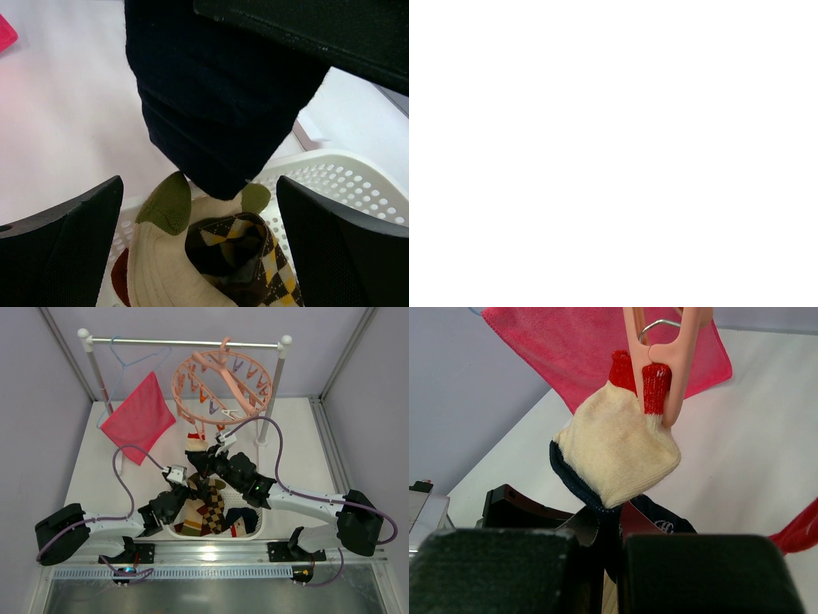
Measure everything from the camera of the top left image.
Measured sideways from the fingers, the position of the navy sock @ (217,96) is 0.8cm right.
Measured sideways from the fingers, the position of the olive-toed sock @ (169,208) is 2.2cm left.
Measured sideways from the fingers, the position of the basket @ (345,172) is 16.6cm right.
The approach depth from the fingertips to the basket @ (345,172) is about 8.6cm.
